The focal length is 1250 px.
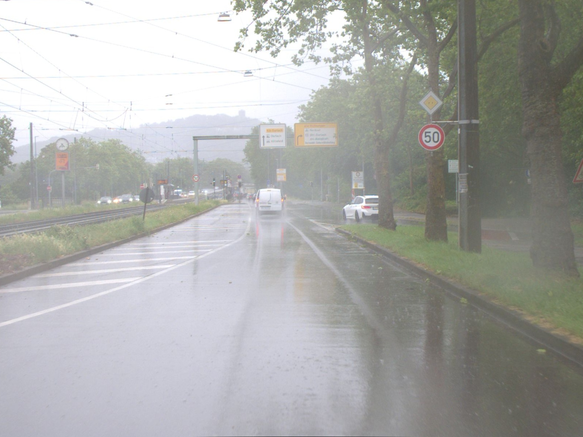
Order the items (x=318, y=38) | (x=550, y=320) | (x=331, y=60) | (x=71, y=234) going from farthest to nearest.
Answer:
1. (x=318, y=38)
2. (x=331, y=60)
3. (x=71, y=234)
4. (x=550, y=320)

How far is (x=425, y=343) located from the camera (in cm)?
2800

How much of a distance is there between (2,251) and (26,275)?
4.58 m

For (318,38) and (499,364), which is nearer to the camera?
(499,364)

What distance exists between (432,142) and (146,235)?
1427 cm

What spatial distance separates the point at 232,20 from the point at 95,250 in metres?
23.9

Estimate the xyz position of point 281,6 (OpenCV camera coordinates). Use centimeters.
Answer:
(-34, -735, 4350)

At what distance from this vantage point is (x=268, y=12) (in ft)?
137

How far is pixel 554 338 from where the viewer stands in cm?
1267

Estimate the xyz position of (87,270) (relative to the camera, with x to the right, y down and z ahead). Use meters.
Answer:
(-3.81, 0.97, 23.37)

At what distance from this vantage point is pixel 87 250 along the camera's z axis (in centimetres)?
2844

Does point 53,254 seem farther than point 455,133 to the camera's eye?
No

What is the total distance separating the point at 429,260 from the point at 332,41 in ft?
67.2

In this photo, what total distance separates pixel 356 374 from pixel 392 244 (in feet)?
18.1

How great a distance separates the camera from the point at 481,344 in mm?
27845

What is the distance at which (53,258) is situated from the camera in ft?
79.1

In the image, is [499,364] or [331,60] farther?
[331,60]

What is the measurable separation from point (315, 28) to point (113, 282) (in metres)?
20.9

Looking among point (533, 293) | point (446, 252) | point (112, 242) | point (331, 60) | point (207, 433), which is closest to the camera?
point (207, 433)

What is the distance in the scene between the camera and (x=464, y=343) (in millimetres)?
27859

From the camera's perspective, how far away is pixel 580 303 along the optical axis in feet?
49.6

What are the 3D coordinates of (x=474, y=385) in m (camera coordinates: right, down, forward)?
(4.07, 3.67, 27.70)

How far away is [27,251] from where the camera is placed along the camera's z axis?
25.1 m
